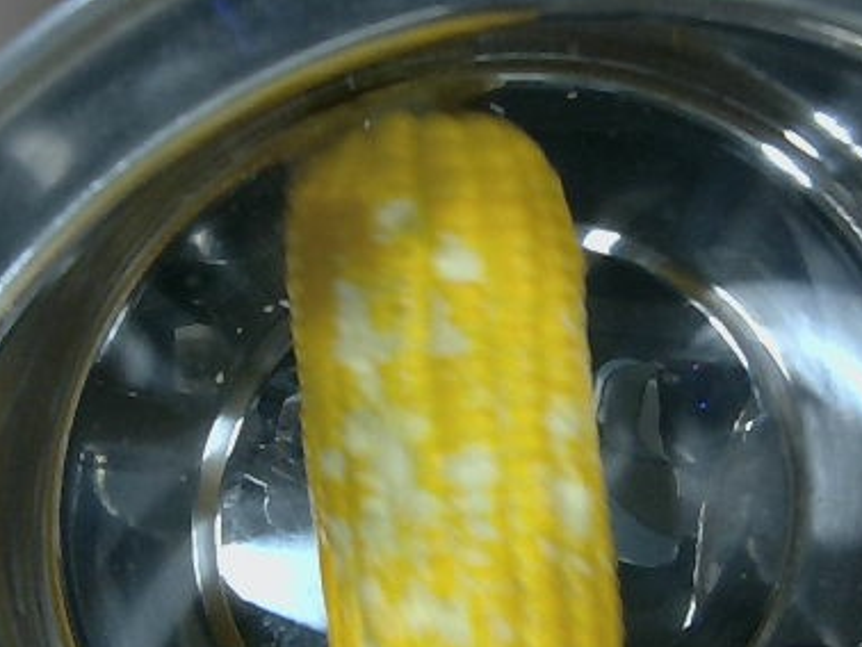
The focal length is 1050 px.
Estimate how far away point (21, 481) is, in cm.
19.1
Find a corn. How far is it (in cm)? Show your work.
Pixel: (434, 267)
Edge pixels: (315, 505), (601, 475)
Apparent size = √((601 - 315)² + (505 - 475)²) = 288 px
True size ≈ 4.7 cm
Depth = focal length · true size / apparent size = 1050 · 4.7 / 288 = 17.1 cm
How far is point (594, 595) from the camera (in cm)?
17.3
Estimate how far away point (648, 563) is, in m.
0.245
